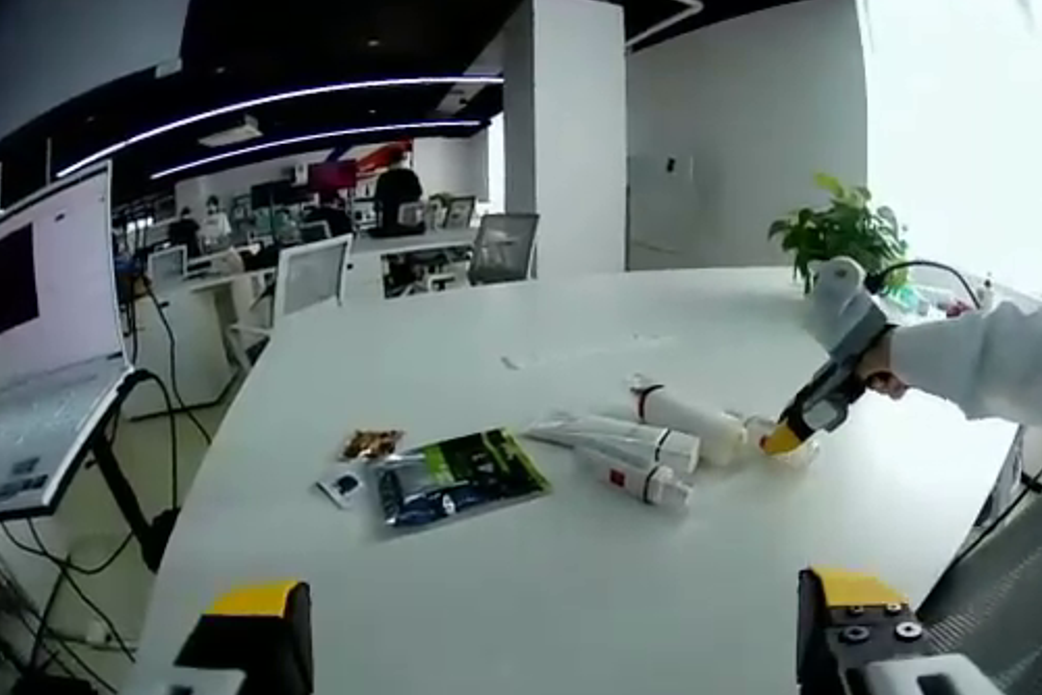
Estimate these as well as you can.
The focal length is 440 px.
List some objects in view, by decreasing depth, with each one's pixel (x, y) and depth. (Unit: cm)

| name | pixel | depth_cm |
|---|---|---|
| gray mesh chair | [460, 211] | 374.1 |
| gray mesh chair | [504, 244] | 237.5 |
| gray mesh chair | [315, 273] | 163.7 |
| green potted plant | [847, 225] | 86.4 |
| white tube | [641, 444] | 41.1 |
| white tube | [722, 438] | 40.2 |
| small white packet | [344, 485] | 38.7 |
| white tube | [656, 485] | 36.0 |

